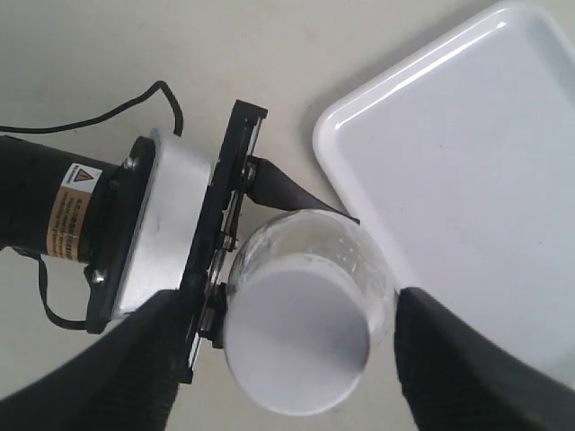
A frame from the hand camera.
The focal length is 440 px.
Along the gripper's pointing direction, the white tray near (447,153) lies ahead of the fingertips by 22 cm.
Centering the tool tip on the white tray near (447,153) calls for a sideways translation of 12 cm right.
